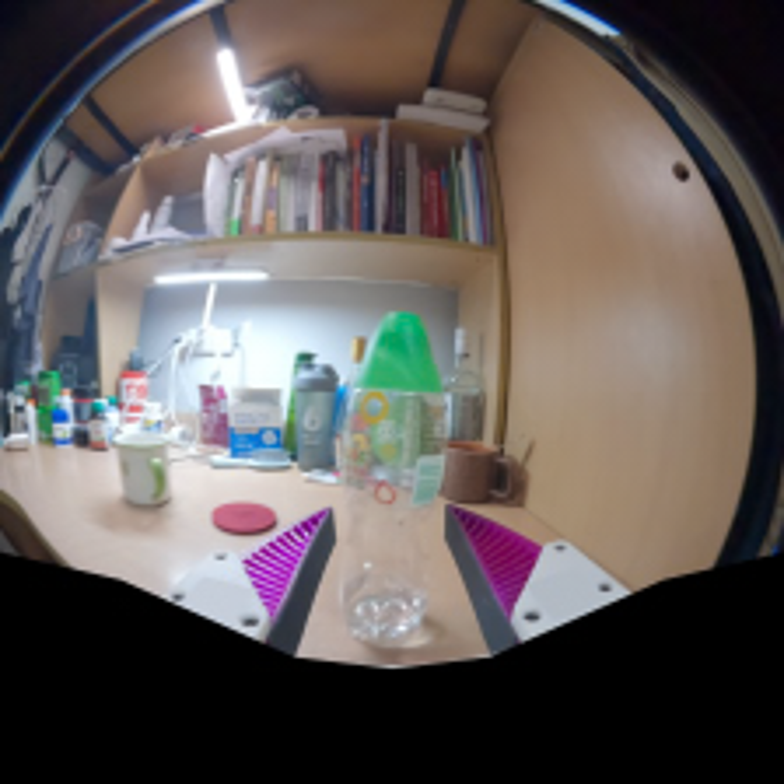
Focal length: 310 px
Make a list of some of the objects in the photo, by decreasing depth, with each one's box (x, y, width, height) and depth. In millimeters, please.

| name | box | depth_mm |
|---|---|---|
| green bottle | [284, 350, 31, 108] | 674 |
| clear glass bottle | [444, 329, 42, 112] | 616 |
| gray shaker bottle | [294, 364, 46, 108] | 583 |
| book | [294, 154, 24, 77] | 536 |
| brown mug | [441, 441, 81, 63] | 467 |
| red round coaster | [214, 504, 62, 28] | 330 |
| white mug | [116, 434, 56, 70] | 288 |
| clear plastic bottle | [340, 312, 104, 336] | 169 |

